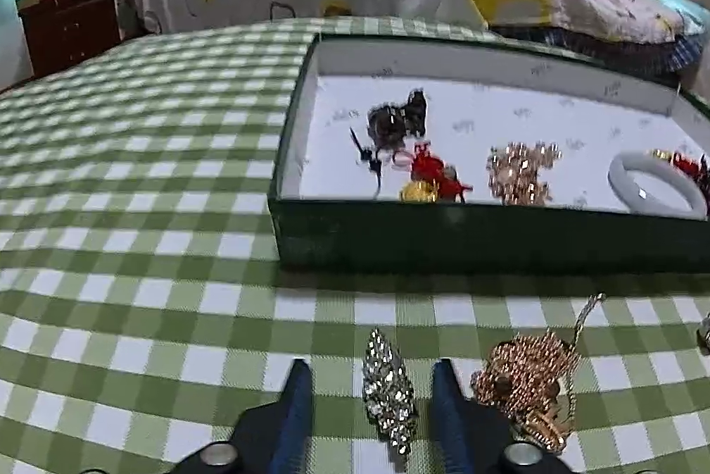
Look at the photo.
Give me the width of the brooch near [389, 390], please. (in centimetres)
It measures about 1.6 cm.

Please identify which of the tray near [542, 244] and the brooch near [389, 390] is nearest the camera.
The brooch is closer to the camera.

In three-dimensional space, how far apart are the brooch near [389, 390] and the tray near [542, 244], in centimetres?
8.2 cm

